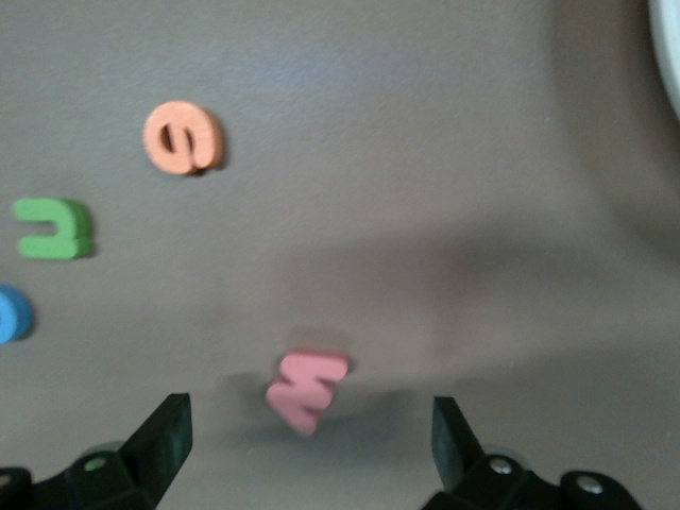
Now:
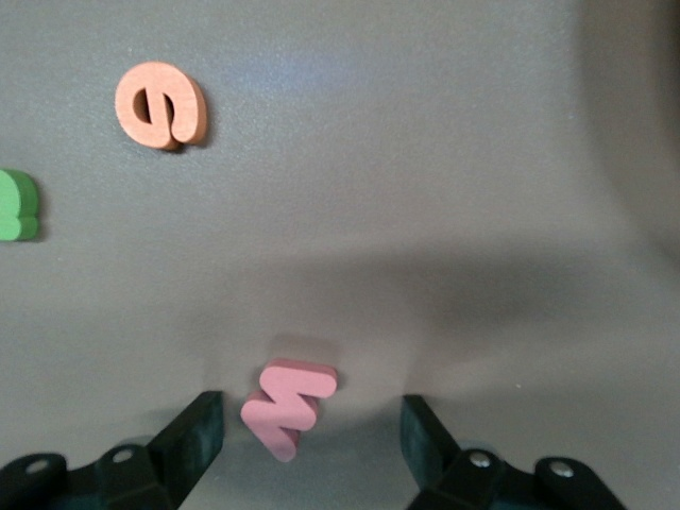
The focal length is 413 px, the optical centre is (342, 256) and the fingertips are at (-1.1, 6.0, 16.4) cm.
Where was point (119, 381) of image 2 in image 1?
[164, 371]
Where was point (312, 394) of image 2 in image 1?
[326, 378]
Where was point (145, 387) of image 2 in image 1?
[185, 375]
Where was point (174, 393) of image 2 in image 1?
[209, 381]
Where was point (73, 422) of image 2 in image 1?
[127, 405]
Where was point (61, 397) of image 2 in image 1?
[116, 385]
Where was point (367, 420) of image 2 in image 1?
[378, 397]
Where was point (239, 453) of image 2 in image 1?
[267, 429]
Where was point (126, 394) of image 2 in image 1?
[170, 382]
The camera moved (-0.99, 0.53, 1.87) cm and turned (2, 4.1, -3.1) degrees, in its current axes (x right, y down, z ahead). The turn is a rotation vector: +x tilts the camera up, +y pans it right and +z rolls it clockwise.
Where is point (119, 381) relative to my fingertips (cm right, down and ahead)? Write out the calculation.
In image 1: (164, 371)
Lens distortion: small
Corrected for the turn = (164, 371) rotated by (-2, -4.1, 3.1) degrees = (119, 380)
Disparity in y = 380 − 381 = -1 px, too small to triangulate
Estimated depth ≈ 14.6 cm
Right of the camera = (x − centre x) × depth / focal length = (119 − 342) × 14.6 / 413 = -7.9 cm
Down from the camera = (y − centre y) × depth / focal length = (381 − 256) × 14.6 / 413 = 4.4 cm
Offset = (right, down, depth) − fingertips = (-7.9, 4.4, 14.6) − (-1.1, 6.0, 16.4) = (-6.8, -1.6, -1.8) cm
Would closing now pinch that exact spot? no
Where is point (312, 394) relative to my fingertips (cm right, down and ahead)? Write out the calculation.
In image 1: (326, 378)
Lens distortion: small
Corrected for the turn = (326, 378) rotated by (-2, -4.1, 3.1) degrees = (289, 393)
Disparity in x = 289 − 312 = -23 px
Pixels from centre = 289 − 342 = -53 px
Depth = (focal length × move right − pixels from centre × move ahead) / disparity = (413 × (-0.99) − (-53) × 1.87) / (-23) = (-408.87 − (-99.11)) / (-23) = -309.76 / (-23) = 13.5 cm
Right of the camera = (x − centre x) × depth / focal length = (312 − 342) × 13.5 / 413 = -1.0 cm
Down from the camera = (y − centre y) × depth / focal length = (394 − 256) × 13.5 / 413 = 4.5 cm
Offset = (right, down, depth) − fingertips = (-1.0, 4.5, 13.5) − (-1.1, 6.0, 16.4) = (0.1, -1.5, -2.9) cm
Would closing now pinch that exact spot? maybe
